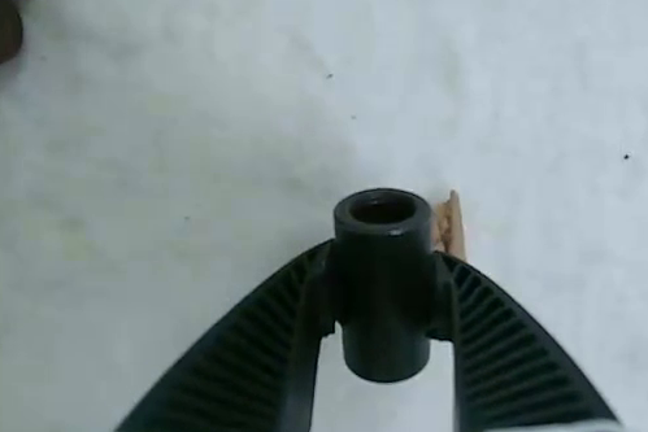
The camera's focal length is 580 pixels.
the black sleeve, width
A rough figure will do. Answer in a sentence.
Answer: That'd be about 24 mm.
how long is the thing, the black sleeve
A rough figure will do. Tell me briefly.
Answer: Maybe 41 mm.
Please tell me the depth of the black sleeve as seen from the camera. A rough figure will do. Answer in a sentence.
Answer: It's 115 mm away.
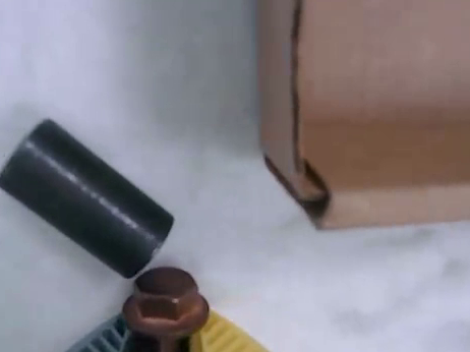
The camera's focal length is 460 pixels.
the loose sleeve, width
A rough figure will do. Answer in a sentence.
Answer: That'd be about 19 mm.
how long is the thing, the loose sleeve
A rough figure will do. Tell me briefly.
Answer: Maybe 37 mm.
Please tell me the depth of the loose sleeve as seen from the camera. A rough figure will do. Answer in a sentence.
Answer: It's 101 mm away.
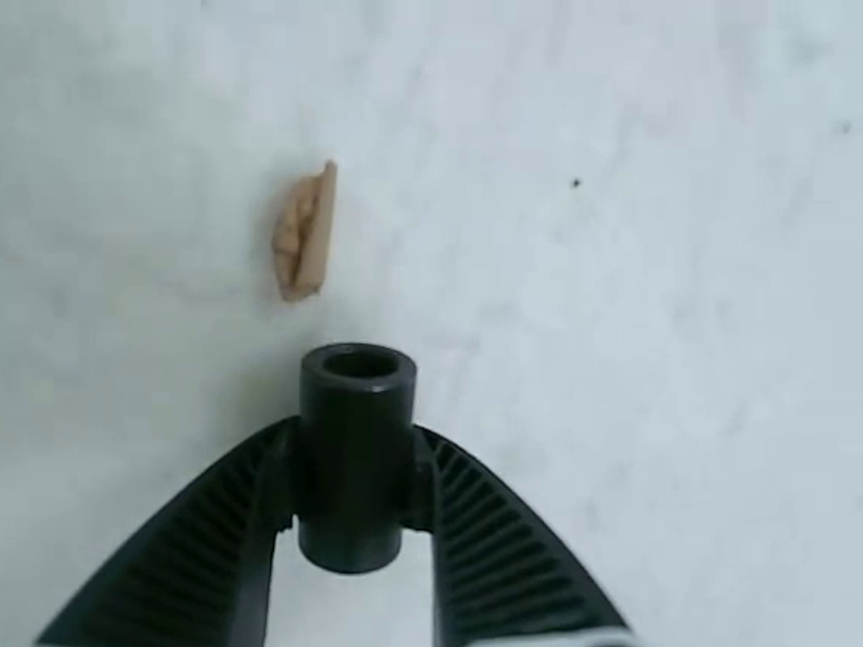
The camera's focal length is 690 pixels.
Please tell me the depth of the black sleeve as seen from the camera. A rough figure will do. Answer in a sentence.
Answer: It's 113 mm away.
